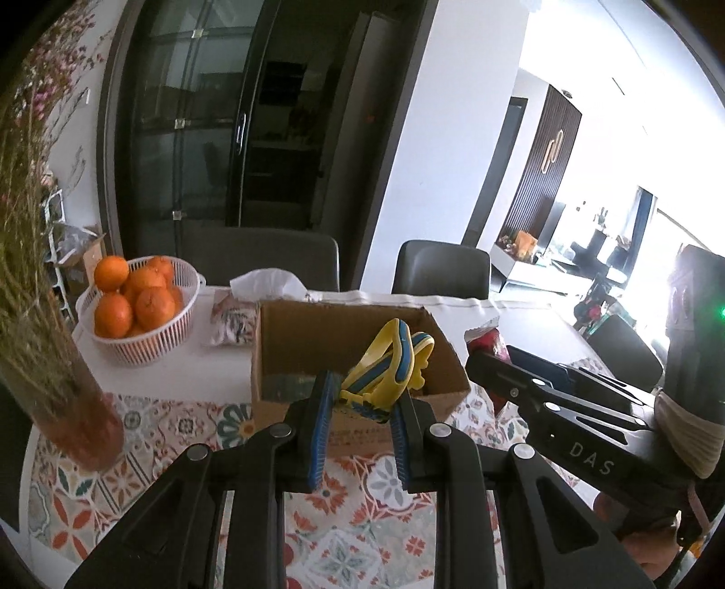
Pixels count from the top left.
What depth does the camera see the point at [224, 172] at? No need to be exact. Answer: 118 centimeters
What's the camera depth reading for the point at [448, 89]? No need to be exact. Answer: 104 centimeters
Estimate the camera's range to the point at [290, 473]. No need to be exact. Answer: 6 centimeters
